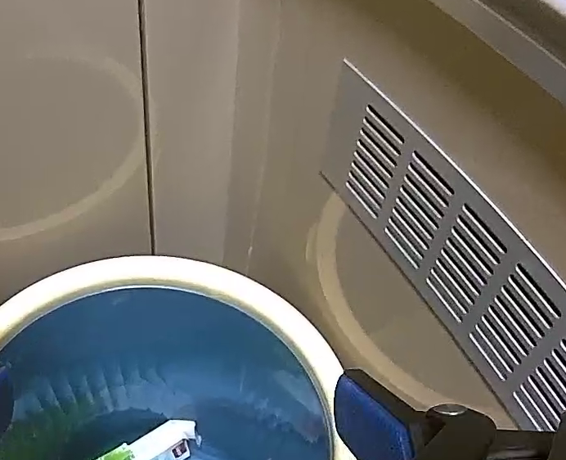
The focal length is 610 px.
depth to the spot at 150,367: 54.5 centimetres
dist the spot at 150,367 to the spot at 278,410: 13.6 centimetres
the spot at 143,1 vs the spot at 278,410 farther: the spot at 278,410
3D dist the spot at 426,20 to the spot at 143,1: 18.1 centimetres
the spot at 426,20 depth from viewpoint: 25.0 centimetres
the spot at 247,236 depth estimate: 51.5 centimetres
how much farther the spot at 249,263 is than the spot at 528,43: 32.5 centimetres
